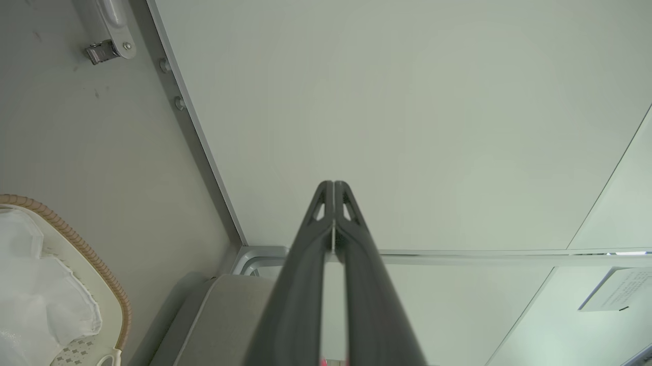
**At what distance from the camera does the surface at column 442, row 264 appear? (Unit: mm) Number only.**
841

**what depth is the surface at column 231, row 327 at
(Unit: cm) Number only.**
56.9

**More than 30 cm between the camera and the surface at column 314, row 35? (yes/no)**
yes

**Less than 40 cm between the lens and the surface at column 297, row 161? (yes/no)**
no

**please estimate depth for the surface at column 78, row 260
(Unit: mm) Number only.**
317

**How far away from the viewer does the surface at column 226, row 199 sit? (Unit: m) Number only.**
0.810

